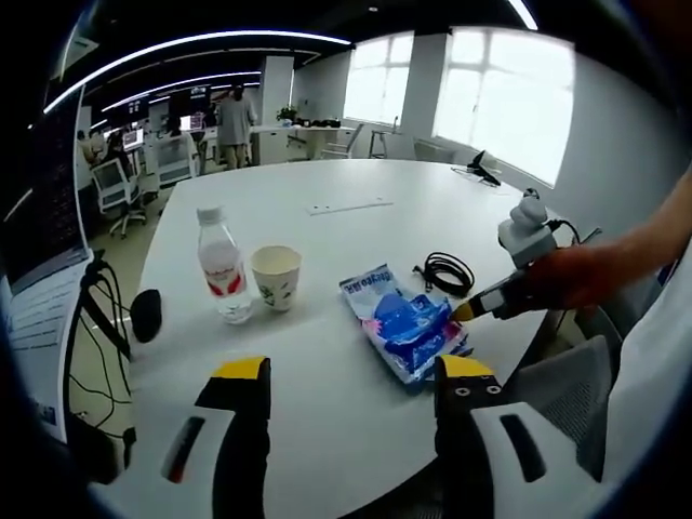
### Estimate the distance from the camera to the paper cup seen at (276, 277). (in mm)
279 mm

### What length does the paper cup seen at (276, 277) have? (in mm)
93 mm

